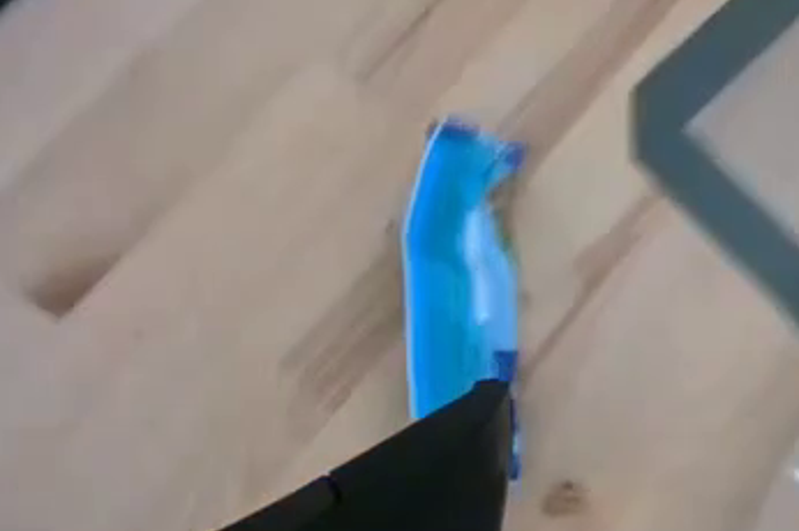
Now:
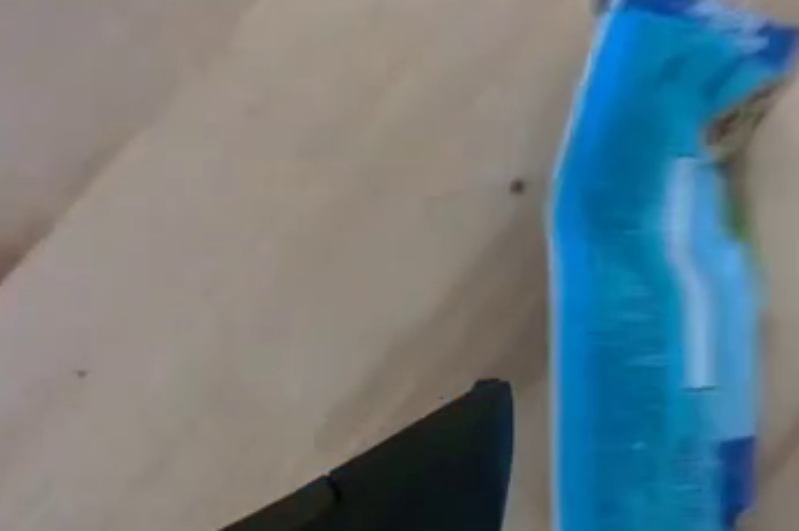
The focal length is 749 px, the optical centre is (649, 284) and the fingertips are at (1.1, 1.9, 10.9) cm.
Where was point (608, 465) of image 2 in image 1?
[438, 363]
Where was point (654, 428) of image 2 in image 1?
[461, 347]
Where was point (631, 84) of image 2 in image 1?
[443, 176]
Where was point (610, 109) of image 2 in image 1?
[433, 189]
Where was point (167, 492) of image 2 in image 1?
[190, 405]
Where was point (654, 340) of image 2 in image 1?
[462, 304]
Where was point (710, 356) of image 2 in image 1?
[490, 310]
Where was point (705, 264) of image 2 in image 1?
[489, 265]
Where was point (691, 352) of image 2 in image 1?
[480, 308]
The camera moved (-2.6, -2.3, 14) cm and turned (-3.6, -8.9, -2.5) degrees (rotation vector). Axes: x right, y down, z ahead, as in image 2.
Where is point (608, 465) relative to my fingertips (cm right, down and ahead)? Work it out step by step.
In image 1: (438, 363)
Lens distortion: small
Corrected for the turn = (438, 363) rotated by (3.6, 8.9, 2.5) degrees = (558, 307)
Disparity in y = 307 − 465 = -158 px
Pixels from centre = 307 − 284 = 23 px
Depth = (focal length × move down − pixels from centre × move ahead) / disparity = (749 × (-2.3) − 23 × 14) / (-158) = (-1722.7 − 322) / (-158) = -2044.7 / (-158) = 12.9 cm
Right of the camera = (x − centre x) × depth / focal length = (608 − 649) × 12.9 / 749 = -0.7 cm
Down from the camera = (y − centre y) × depth / focal length = (465 − 284) × 12.9 / 749 = 3.1 cm
From the fingertips = (right, down, depth) − fingertips = (-0.7, 3.1, 12.9) − (1.1, 1.9, 10.9) = (-1.8, 1.2, 2.0) cm
If I closed now, would that point be between the fingertips? no
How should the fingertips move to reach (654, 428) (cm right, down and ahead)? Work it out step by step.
In image 1: (461, 347)
Lens distortion: small
Corrected for the turn = (461, 347) rotated by (3.6, 8.9, 2.5) degrees = (580, 293)
Disparity in y = 293 − 428 = -135 px
Pixels from centre = 293 − 284 = 9 px
Depth = (focal length × move down − pixels from centre × move ahead) / disparity = (749 × (-2.3) − 9 × 14) / (-135) = (-1722.7 − 126) / (-135) = -1848.7 / (-135) = 13.7 cm
Right of the camera = (x − centre x) × depth / focal length = (654 − 649) × 13.7 / 749 = 0.1 cm
Down from the camera = (y − centre y) × depth / focal length = (428 − 284) × 13.7 / 749 = 2.6 cm
From the fingertips = (right, down, depth) − fingertips = (0.1, 2.6, 13.7) − (1.1, 1.9, 10.9) = (-1.0, 0.7, 2.8) cm
If I closed now, would that point be between the fingertips? no
